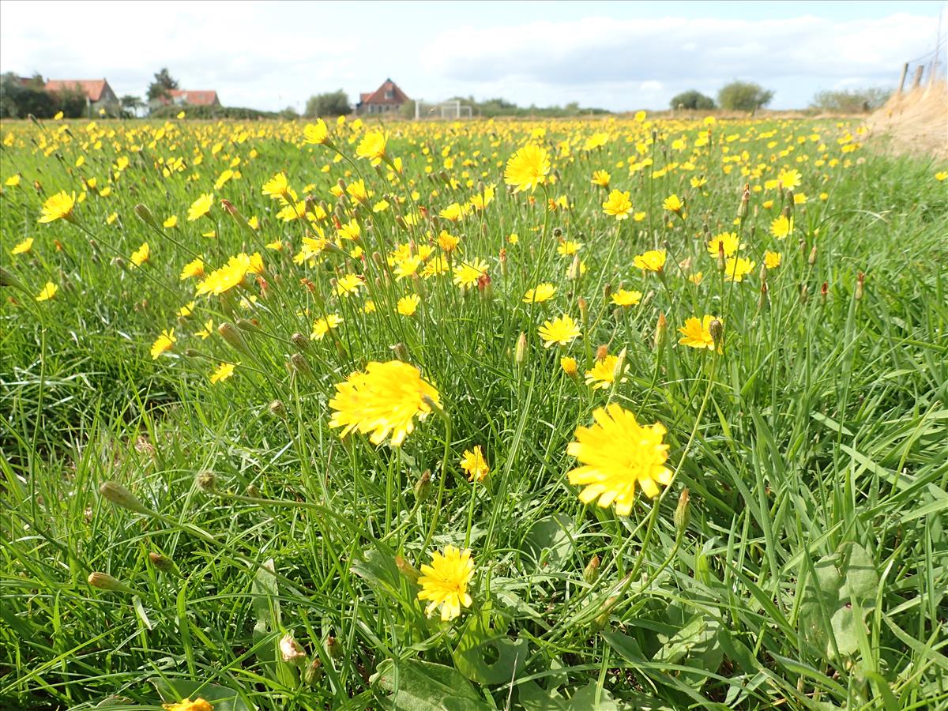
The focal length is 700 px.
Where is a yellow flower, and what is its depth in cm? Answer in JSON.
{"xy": [618, 459], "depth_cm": 18.8}
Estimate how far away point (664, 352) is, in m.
0.217
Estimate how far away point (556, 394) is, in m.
0.216
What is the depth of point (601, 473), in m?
0.188
